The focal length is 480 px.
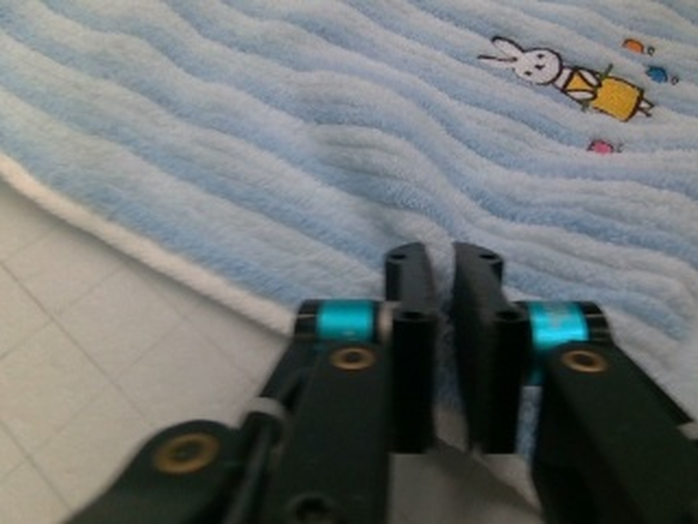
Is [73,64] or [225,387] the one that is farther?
[73,64]

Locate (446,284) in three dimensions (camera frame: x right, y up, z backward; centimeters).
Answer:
(2.0, -0.5, -9.6)

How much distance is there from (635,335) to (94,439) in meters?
0.113

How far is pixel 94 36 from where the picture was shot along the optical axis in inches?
6.40

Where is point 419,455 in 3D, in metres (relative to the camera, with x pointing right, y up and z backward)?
(0.014, -0.039, -0.093)

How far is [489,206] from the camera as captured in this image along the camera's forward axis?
0.382 ft

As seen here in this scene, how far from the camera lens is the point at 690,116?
0.464 ft

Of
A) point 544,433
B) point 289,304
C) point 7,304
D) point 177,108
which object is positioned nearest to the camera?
point 544,433

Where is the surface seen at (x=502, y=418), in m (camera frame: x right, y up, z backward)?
(0.025, -0.025, -0.075)

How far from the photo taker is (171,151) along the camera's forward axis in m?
0.130

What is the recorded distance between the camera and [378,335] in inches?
3.08

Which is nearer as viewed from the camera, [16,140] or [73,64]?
[16,140]

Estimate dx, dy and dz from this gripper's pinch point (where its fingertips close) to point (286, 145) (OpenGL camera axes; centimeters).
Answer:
(-3.7, 3.9, -1.9)

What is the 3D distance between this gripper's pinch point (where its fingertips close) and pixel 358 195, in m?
0.030

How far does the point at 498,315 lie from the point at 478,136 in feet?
0.249

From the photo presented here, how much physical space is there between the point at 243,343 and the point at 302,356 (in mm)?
37

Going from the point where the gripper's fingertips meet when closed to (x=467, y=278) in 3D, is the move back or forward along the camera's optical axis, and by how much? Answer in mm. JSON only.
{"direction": "back", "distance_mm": 27}

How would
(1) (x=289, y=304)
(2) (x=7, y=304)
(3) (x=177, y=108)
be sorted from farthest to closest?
(3) (x=177, y=108) > (2) (x=7, y=304) > (1) (x=289, y=304)

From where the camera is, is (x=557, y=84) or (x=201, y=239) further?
(x=557, y=84)

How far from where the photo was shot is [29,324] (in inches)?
4.62

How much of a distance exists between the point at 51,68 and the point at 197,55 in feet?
0.140

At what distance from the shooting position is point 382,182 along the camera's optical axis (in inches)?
4.58

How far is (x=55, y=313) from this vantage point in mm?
119

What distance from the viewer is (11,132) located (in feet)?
0.436

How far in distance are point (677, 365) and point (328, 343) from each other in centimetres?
7.0

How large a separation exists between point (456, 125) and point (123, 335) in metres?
0.104

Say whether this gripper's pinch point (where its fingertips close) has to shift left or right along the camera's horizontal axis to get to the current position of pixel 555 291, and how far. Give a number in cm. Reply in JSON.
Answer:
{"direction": "right", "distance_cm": 2.4}
